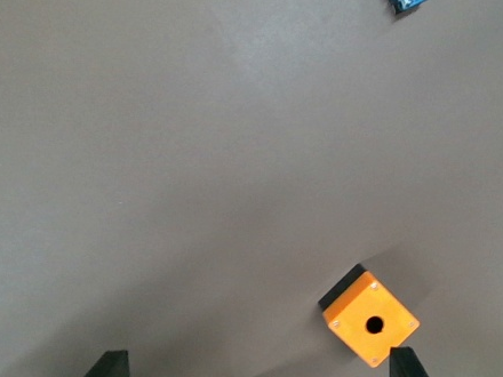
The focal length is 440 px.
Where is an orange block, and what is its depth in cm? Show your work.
Position in the image: (362, 313)
Opposite edges: (342, 339), (389, 293)
Span in the image = √((389 − 342)² + (339 − 293)²) = 66 px
Real span ≈ 7.3 cm
Depth = focal length × real span / span in the image = 440 × 7.3 / 66 = 48.7 cm
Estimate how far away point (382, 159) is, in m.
0.517
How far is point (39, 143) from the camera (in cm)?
46.9
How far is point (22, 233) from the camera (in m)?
0.482
